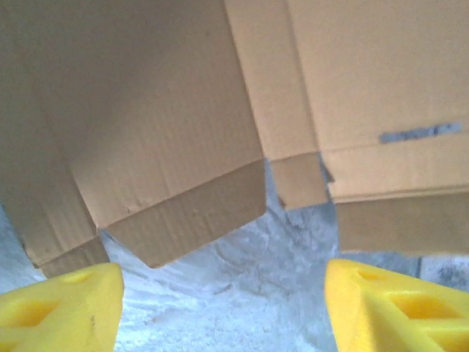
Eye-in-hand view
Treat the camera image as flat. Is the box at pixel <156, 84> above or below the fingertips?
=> Above.
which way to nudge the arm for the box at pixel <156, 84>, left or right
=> Left.
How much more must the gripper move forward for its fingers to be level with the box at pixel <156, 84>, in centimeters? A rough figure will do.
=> 21cm.
